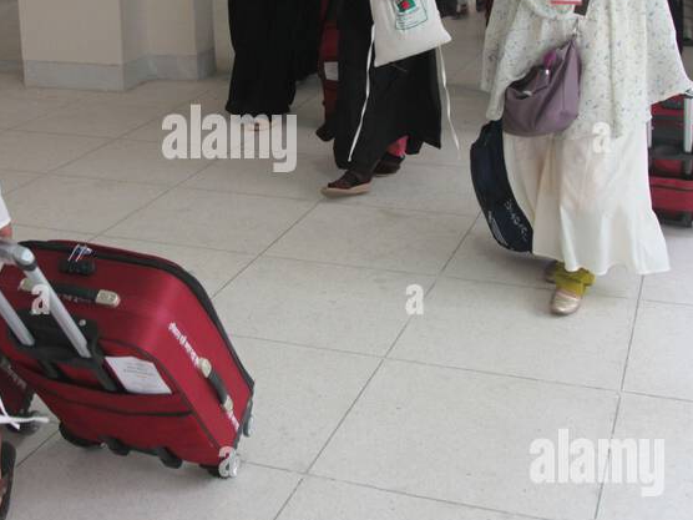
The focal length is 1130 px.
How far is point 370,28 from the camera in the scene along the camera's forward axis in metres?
4.70

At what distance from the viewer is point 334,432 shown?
2964 mm

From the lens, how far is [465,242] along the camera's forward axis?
4.37 meters

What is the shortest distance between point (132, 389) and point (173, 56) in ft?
17.5

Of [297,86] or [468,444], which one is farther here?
[297,86]

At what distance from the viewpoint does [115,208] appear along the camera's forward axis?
4.74m

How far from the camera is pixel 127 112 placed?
6.53 m

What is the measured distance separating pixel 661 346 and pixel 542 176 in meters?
0.69

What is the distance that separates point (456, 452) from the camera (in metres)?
2.88

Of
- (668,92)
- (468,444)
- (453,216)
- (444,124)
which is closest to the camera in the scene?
(468,444)

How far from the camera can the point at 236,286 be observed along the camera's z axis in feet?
12.8

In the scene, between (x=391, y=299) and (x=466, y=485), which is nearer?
(x=466, y=485)

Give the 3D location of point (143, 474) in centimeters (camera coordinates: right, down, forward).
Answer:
(-50, 53, 276)

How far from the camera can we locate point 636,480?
2.77 m

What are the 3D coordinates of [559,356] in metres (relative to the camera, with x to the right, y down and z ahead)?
(0.62, 0.28, 3.42)

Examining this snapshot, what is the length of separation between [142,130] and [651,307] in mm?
3261

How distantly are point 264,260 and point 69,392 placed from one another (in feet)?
5.68

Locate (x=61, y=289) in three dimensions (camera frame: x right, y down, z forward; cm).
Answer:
(-62, 7, 240)

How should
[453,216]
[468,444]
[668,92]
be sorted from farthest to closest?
[453,216], [668,92], [468,444]

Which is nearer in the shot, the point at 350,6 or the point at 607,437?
the point at 607,437

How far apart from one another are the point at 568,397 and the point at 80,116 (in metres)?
4.12

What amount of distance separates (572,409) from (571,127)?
3.20ft

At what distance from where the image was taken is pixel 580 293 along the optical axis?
3.75 metres
